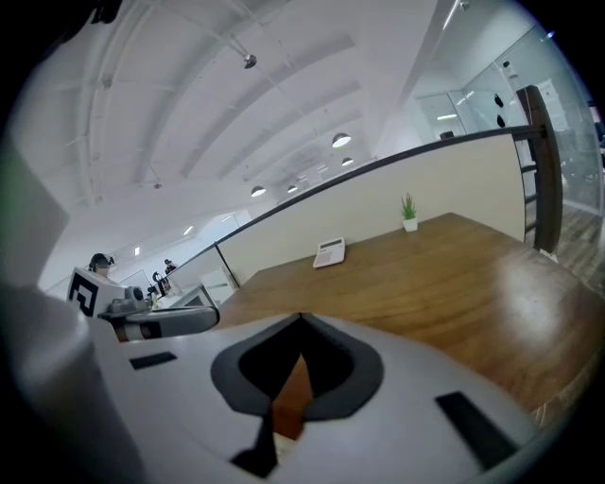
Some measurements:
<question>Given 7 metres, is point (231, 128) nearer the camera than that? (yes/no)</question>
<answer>yes</answer>
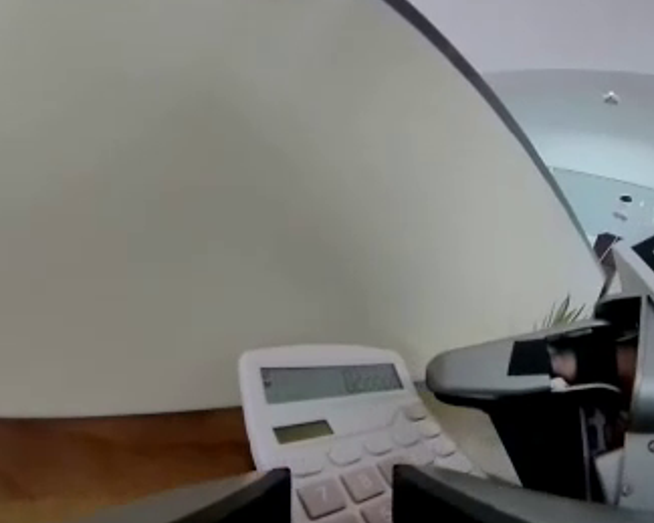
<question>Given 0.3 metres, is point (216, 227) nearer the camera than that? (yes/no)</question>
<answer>yes</answer>
